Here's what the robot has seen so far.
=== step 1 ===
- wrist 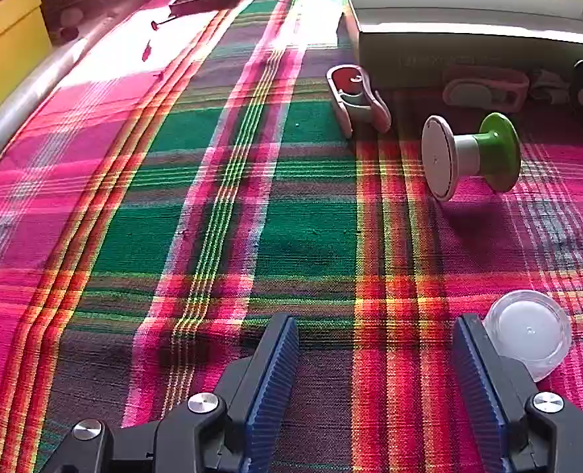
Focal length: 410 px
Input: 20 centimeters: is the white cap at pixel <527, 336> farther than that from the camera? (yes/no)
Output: No.
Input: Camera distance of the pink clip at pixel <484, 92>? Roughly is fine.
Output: Approximately 18 centimeters.
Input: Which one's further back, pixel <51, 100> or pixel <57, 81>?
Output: Pixel <57, 81>.
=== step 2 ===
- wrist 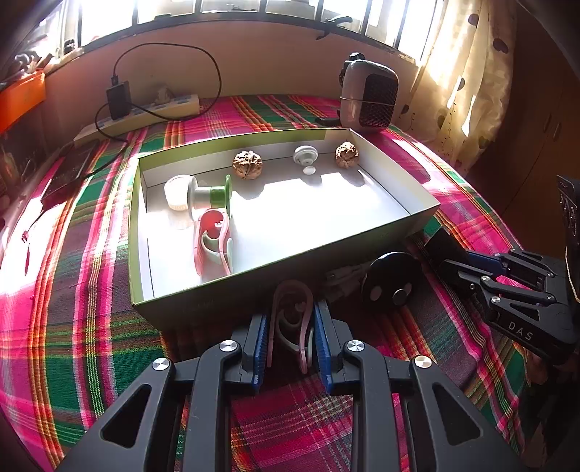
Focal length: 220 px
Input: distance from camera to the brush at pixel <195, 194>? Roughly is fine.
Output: Approximately 14 centimeters.
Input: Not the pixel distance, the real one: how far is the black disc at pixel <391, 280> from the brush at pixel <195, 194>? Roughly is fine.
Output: Approximately 14 centimeters.
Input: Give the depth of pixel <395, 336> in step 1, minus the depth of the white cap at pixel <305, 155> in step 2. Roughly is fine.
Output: -9 centimeters.
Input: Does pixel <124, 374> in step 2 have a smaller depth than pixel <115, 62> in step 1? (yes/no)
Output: Yes.
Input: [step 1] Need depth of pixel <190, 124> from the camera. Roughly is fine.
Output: Approximately 22 centimeters.
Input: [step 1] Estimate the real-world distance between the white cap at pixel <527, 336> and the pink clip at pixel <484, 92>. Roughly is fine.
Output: Approximately 14 centimeters.
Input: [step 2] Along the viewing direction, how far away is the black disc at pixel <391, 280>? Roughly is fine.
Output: Approximately 13 centimeters.
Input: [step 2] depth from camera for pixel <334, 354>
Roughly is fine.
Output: Approximately 7 centimeters.
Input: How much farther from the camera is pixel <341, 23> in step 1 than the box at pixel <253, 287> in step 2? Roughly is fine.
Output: 18 centimeters.
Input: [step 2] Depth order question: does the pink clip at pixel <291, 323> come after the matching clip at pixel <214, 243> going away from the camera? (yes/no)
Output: No.
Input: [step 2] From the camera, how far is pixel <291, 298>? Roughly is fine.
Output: Approximately 12 centimeters.
